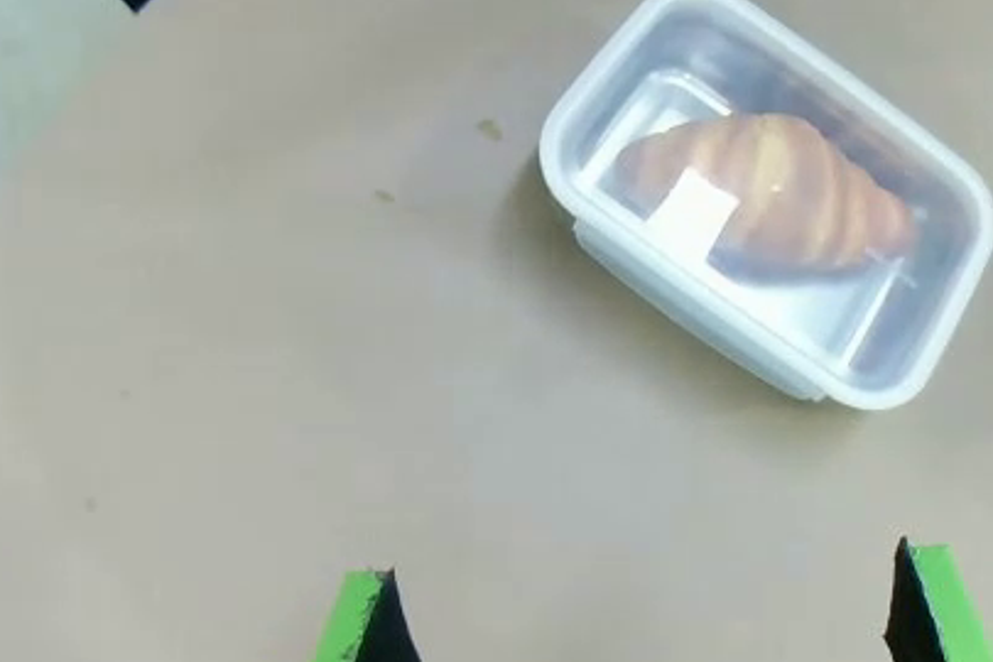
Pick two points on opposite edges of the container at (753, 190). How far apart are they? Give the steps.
Actual size ~ 19.3 cm
Edges: (587, 70), (951, 333)
Apparent size = sqrt((951 - 587)**2 + (333 - 70)**2) = 449 px
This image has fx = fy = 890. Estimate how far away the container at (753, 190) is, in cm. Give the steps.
Depth = focal length * actual size / apparent size = 890 * 19.3 / 449 = 38.3 cm
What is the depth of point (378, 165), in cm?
39.4
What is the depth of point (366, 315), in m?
0.378
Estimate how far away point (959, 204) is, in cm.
39.3
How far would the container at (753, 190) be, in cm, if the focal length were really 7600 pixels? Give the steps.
Depth = focal length * actual size / apparent size = 7600 * 19.3 / 449 = 326.7 cm
